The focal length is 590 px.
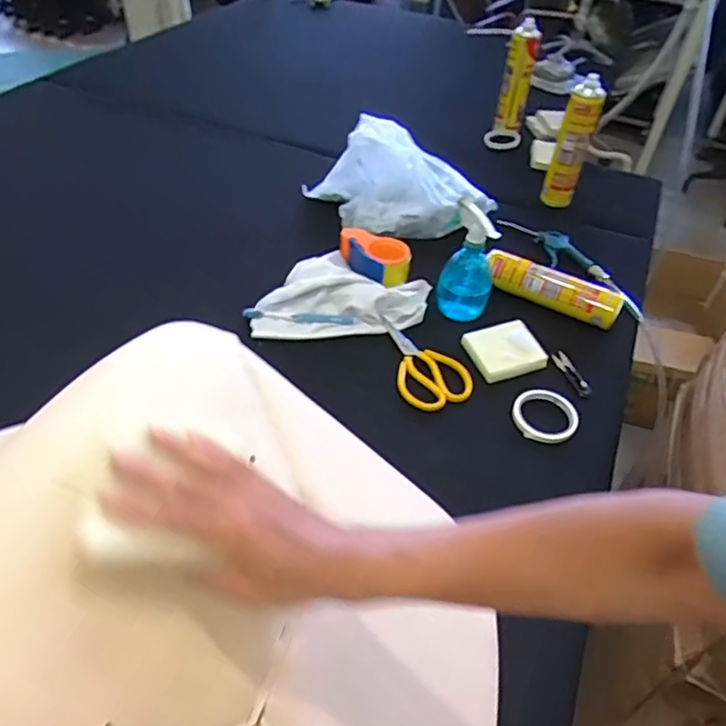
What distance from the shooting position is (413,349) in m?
0.952

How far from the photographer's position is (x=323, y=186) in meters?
1.221

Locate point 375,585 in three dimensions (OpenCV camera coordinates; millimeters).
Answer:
(9, 160, 427)

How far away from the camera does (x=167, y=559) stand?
392 mm

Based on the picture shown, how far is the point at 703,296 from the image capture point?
6.479 feet

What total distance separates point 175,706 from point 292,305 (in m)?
0.700

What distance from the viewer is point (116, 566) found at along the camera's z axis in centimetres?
38.3

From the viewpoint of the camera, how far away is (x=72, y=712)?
1.168ft

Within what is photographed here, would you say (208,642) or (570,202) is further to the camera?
(570,202)

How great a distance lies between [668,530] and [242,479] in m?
0.295

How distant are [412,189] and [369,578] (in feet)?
2.880

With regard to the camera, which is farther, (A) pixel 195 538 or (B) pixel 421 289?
(B) pixel 421 289

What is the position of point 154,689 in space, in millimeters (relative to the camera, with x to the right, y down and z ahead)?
(-136, 214, 388)

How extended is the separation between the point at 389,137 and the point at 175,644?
93.3cm

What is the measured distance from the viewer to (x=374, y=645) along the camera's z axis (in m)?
0.509

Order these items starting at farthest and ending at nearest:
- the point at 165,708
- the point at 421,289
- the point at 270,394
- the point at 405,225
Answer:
1. the point at 405,225
2. the point at 421,289
3. the point at 270,394
4. the point at 165,708

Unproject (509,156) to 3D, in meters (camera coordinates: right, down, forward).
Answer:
(0.362, -0.511, 1.469)

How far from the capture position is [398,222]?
1.182 meters

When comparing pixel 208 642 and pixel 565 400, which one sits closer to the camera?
pixel 208 642

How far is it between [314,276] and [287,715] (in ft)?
2.261

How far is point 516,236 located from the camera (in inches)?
48.09

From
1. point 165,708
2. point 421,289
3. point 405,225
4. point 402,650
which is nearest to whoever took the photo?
point 165,708

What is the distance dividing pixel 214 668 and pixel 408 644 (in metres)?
0.185
